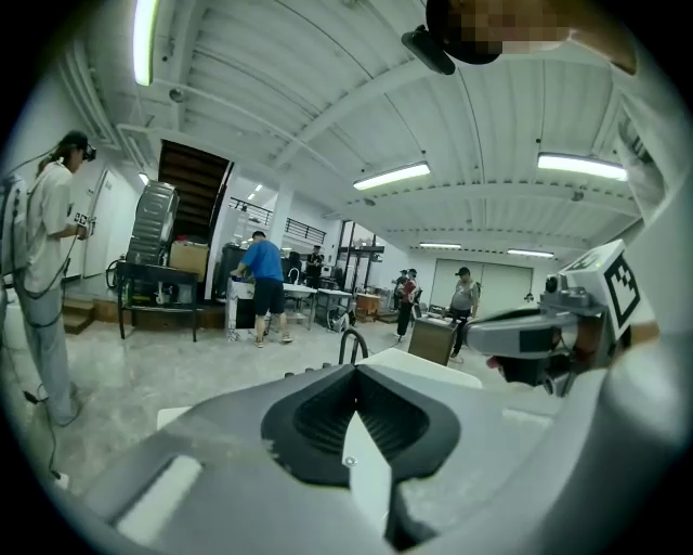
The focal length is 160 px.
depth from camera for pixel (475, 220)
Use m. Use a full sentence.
The distance from the camera to pixel (475, 220) is 2.93 m.
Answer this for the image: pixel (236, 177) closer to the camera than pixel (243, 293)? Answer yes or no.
No
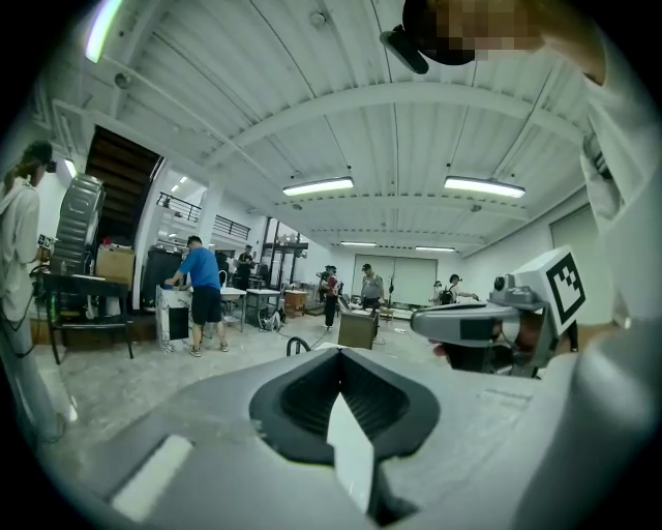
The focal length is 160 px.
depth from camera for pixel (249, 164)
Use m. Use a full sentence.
The distance from the camera to pixel (249, 164) is 2.08 m.
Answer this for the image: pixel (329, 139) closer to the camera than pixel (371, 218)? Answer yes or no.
Yes
